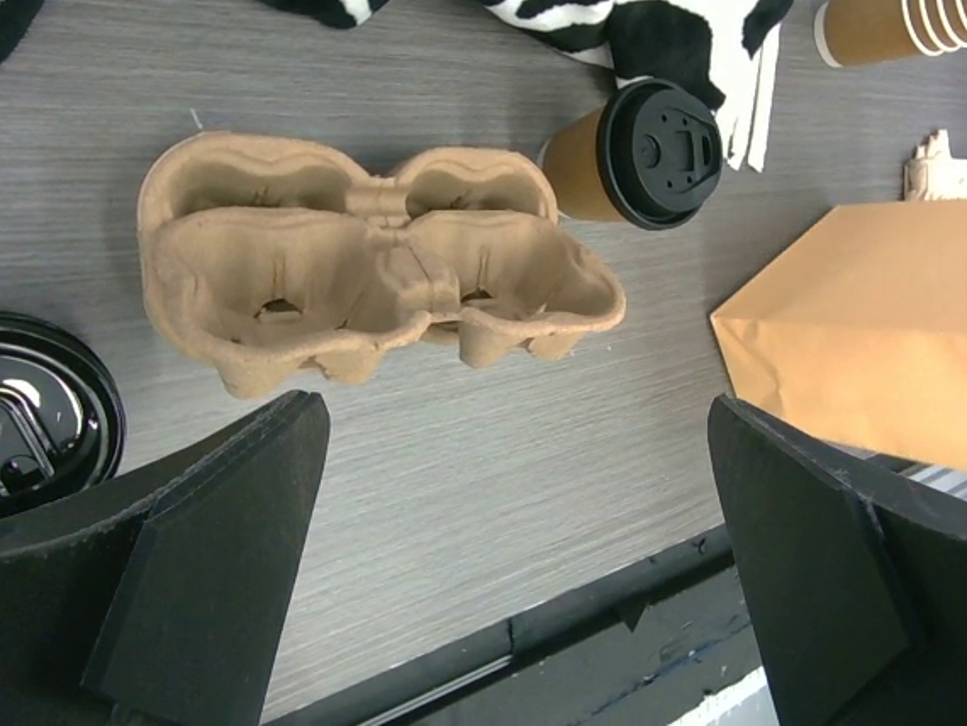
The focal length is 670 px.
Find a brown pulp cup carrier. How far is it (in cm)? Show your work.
Location: (289, 260)
Endpoints: (143, 275), (555, 223)
Apparent span = √((555 - 143)² + (275 - 223)²) = 415 px
Actual span ≈ 20.8 cm
Distance from the camera = focal length · actual span / apparent span = 670 · 20.8 / 415 = 33.6 cm
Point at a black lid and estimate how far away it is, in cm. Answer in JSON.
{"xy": [659, 139], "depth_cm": 38.1}
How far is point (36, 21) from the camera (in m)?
0.304
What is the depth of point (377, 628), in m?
0.407
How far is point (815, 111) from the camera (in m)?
0.629
